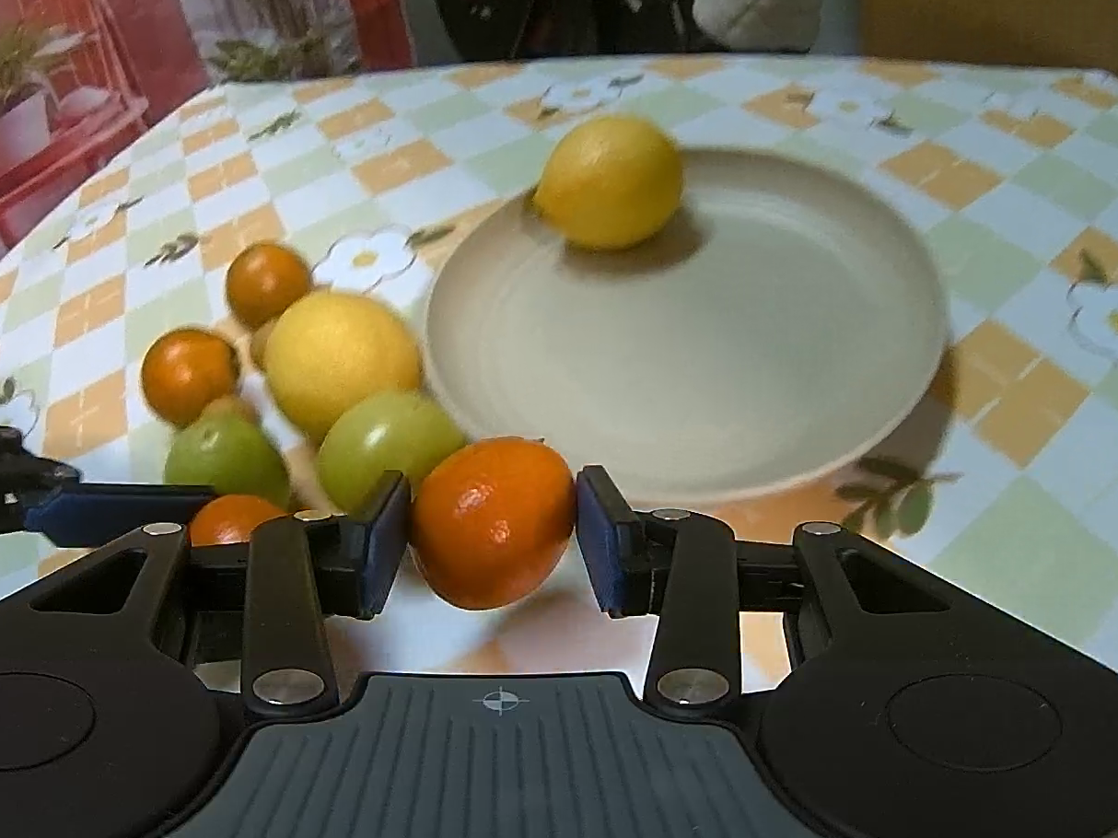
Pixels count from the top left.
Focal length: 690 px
[request] distance from the plate seen at column 709, row 381 to the checked floral cloth seen at column 1077, row 400? (in centimeters)
[reply] 14.6 cm
[request] the lemon seen at column 610, row 180, width
(in centimeters)
[reply] 6.2 cm
[request] I'd like the distance from the camera to the lemon seen at column 610, row 180. (in centimeters)
[reply] 26.8 cm
